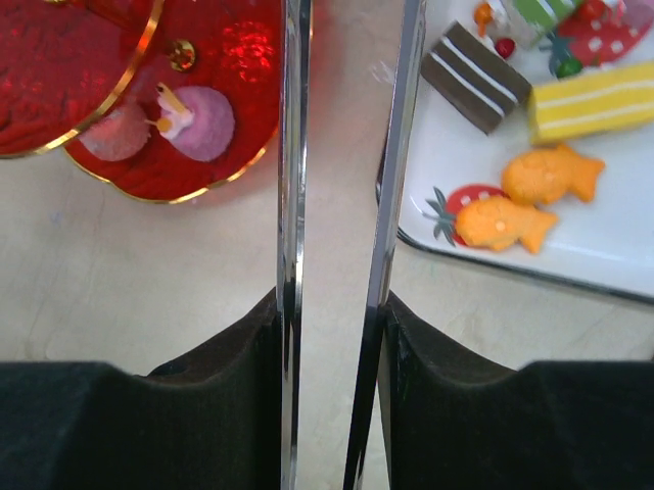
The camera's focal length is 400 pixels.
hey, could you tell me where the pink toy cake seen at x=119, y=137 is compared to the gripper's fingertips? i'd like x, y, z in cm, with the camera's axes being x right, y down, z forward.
(-17.2, -10.7, 17.0)

